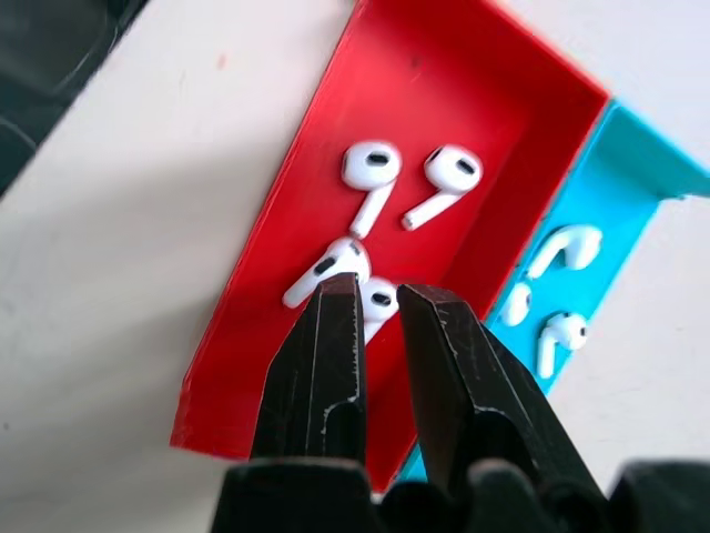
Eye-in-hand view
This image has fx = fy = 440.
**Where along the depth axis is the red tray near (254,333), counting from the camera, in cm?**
15.3 cm

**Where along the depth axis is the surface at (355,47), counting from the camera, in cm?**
13.6 cm

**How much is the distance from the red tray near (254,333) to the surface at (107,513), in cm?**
8.6 cm

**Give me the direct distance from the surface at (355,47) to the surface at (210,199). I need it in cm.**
6.6 cm

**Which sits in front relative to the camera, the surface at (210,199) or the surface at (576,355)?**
the surface at (210,199)

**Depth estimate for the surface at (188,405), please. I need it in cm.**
14.1 cm

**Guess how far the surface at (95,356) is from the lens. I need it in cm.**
14.3 cm

